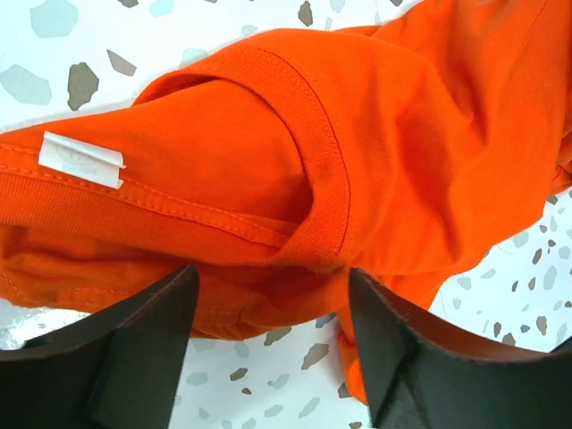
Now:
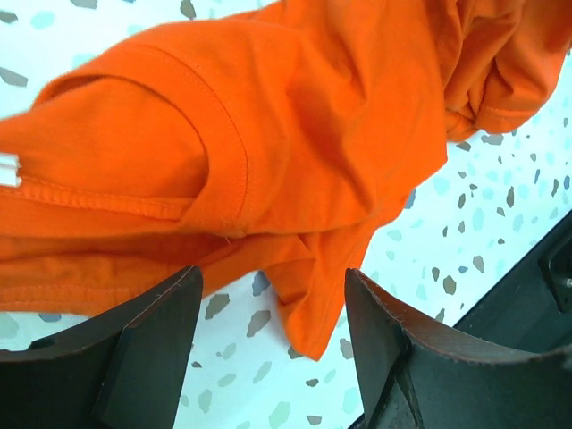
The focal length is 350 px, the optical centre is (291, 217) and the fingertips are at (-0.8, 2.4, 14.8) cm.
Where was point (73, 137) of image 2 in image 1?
[177, 139]
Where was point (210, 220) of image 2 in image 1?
[309, 254]
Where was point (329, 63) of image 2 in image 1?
[451, 97]
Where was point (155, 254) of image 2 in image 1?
[238, 278]
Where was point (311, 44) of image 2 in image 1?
[436, 74]
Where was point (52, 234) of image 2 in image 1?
[139, 242]
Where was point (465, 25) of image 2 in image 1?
out of view
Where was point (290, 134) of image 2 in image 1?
[394, 168]
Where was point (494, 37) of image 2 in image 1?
out of view
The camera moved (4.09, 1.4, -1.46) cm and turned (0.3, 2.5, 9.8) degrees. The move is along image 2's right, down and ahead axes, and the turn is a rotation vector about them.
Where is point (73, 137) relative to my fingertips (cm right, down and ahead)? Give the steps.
Match in image 1: (177, 139)
Lens distortion: small
Corrected for the turn = (177, 139) rotated by (-0.3, -2.5, -9.8) degrees = (148, 162)
Shift in x = 148 − 73 = 75 px
Pixels from centre = 148 − 291 = -143 px
Depth = (focal length × move right − pixels from centre × move ahead) / shift = (350 × 4.09 − (-143) × (-1.46)) / 75 = (1431.5 − 208.78) / 75 = 1222.72 / 75 = 16.3 cm
Right of the camera ≈ -10.3 cm
Down from the camera ≈ -3.8 cm
From the fingertips = (right, down, depth) − fingertips = (-10.3, -3.8, 16.3) − (-0.8, 2.4, 14.8) = (-9.5, -6.2, 1.5) cm
Would the fingertips close on that exact spot? no
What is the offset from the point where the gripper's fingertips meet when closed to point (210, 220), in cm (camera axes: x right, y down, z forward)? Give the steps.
Match in image 1: (309, 254)
Lens distortion: small
Corrected for the turn = (309, 254) rotated by (-0.3, -2.5, -9.8) degrees = (300, 253)
Shift in x = 300 − 210 = 90 px
Pixels from centre = 300 − 291 = 9 px
Depth = (focal length × move right − pixels from centre × move ahead) / shift = (350 × 4.09 − 9 × (-1.46)) / 90 = (1431.5 − (-13.14)) / 90 = 1444.64 / 90 = 16.1 cm
Right of the camera = (x − centre x) × depth / focal length = (210 − 291) × 16.1 / 350 = -3.7 cm
Down from the camera = (y − centre y) × depth / focal length = (220 − 217) × 16.1 / 350 = 0.1 cm
From the fingertips = (right, down, depth) − fingertips = (-3.7, 0.1, 16.1) − (-0.8, 2.4, 14.8) = (-2.9, -2.3, 1.3) cm
Would the fingertips close on that exact spot? no
